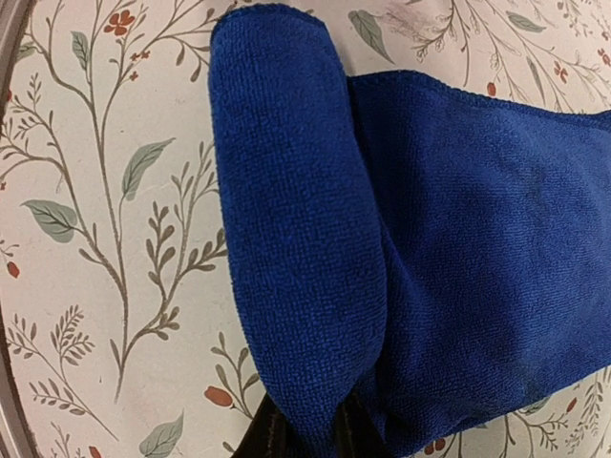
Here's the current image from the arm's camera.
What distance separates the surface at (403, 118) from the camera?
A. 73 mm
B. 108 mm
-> B.
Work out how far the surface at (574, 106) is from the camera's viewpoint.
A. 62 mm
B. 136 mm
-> B.
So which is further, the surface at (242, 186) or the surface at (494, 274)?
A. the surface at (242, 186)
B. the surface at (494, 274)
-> B.
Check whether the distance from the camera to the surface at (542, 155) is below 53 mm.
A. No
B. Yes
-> A.
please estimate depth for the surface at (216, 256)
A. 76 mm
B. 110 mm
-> B.
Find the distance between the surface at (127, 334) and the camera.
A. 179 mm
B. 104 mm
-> B.
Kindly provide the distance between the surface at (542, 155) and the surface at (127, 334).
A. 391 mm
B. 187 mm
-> B.
